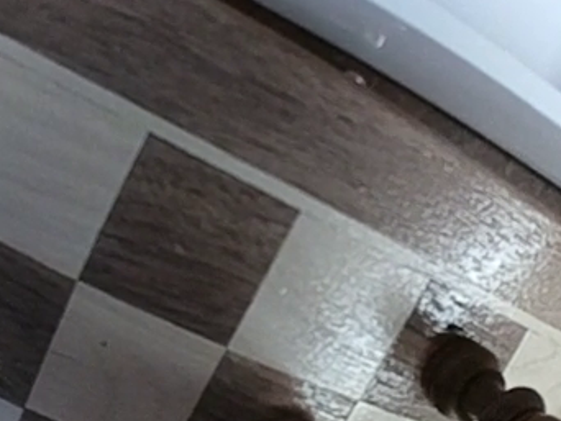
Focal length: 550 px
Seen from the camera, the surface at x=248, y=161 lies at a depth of 0.097 m.
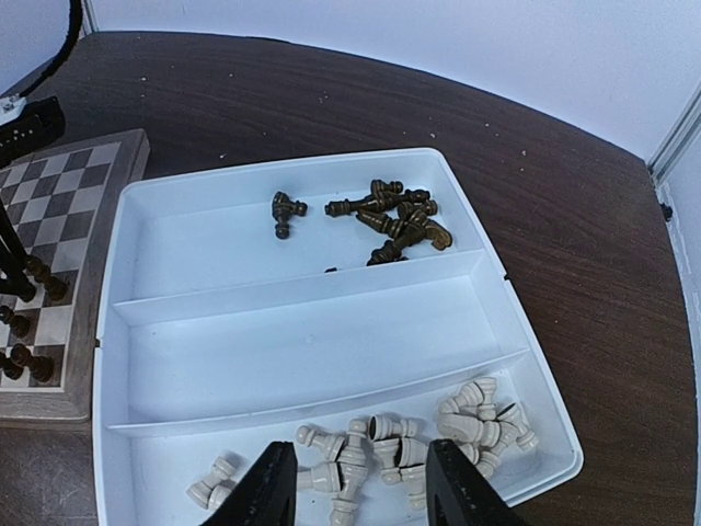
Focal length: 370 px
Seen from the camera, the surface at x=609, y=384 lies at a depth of 0.238 m.
